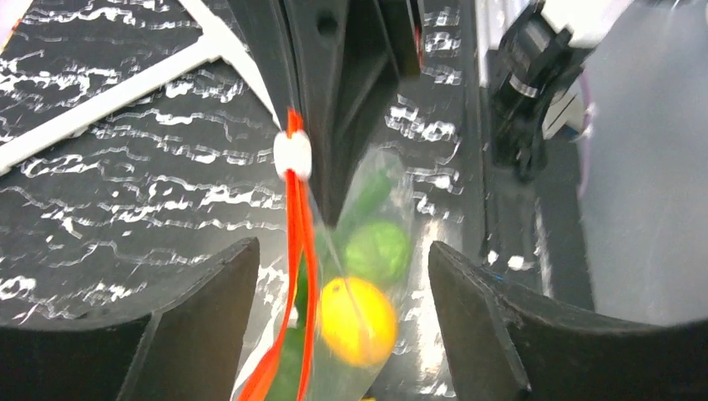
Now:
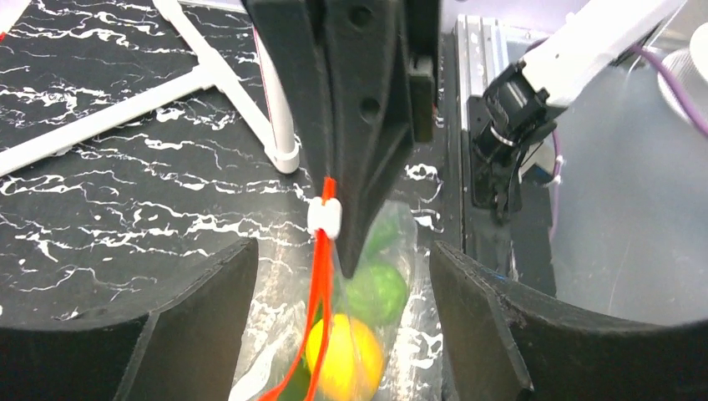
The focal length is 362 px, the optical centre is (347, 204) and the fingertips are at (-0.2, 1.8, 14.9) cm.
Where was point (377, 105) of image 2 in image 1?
[335, 22]
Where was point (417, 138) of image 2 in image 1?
[402, 73]
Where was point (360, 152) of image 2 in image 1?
[323, 82]
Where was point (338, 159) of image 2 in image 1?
[302, 92]
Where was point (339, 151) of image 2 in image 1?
[301, 83]
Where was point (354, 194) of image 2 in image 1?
[322, 128]
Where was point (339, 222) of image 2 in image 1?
[311, 163]
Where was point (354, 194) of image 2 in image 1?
[322, 128]
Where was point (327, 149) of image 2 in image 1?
[290, 83]
